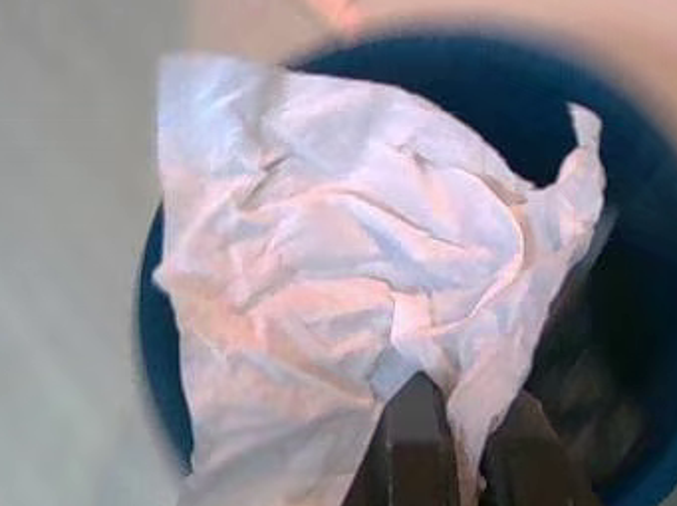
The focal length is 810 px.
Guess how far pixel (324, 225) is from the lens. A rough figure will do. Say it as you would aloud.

Five inches

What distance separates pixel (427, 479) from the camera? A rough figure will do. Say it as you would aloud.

Three inches

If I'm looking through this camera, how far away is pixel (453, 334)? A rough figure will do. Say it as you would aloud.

Four inches

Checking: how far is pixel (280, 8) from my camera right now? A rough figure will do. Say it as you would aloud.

Thirty inches

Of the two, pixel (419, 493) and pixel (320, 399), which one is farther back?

Pixel (320, 399)

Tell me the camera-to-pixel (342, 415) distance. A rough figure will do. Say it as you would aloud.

Five inches

